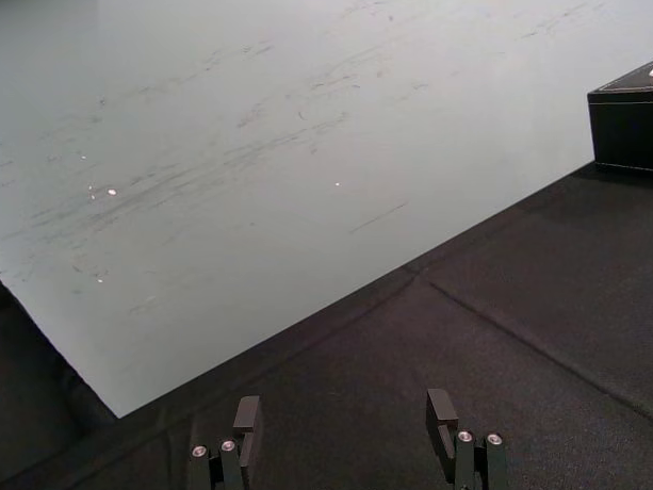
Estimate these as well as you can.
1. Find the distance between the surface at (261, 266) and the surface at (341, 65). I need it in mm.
339 mm
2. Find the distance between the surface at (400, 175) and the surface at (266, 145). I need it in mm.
232 mm
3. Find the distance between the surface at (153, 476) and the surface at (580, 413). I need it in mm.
382 mm
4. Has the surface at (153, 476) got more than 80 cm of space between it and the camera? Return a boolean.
false
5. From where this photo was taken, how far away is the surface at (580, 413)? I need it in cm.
26.5 cm
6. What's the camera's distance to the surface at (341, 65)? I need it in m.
0.645 m
